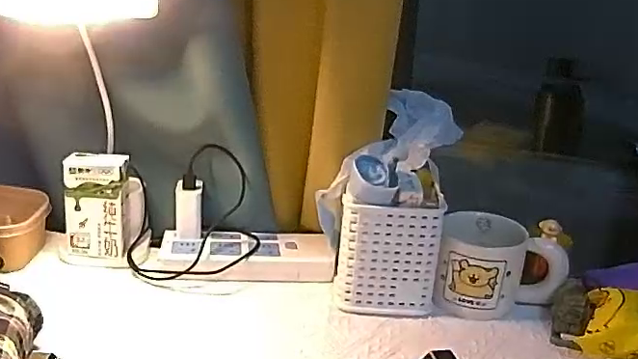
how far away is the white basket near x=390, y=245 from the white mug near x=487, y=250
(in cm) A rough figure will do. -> roughly 10 centimetres
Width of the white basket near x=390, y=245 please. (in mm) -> About 95 millimetres across.
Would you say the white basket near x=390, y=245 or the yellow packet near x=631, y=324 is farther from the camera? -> The farther one is the white basket.
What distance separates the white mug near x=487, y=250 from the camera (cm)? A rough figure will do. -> Roughly 53 centimetres.
